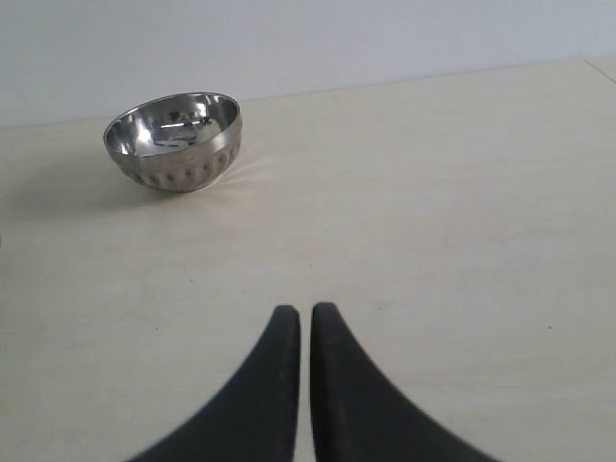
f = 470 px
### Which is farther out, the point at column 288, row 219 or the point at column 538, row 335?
the point at column 288, row 219

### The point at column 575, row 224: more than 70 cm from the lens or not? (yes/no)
no

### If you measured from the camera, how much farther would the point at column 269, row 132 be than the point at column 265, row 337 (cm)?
around 48.8 cm

